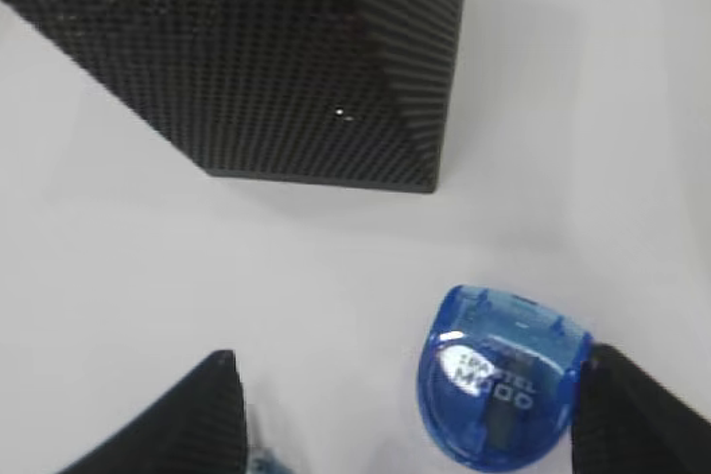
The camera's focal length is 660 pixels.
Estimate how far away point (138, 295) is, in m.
0.193
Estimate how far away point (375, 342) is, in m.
0.175
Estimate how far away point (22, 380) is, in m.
0.191
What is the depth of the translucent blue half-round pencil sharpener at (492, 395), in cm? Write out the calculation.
True size ≈ 4.1 cm
Edges: (473, 469), (520, 296)
Size in pixels = √((520 - 473)² + (469 - 296)²) = 179 px
Depth = focal length · true size / size in pixels = 660 · 4.1 / 179 = 15.1 cm
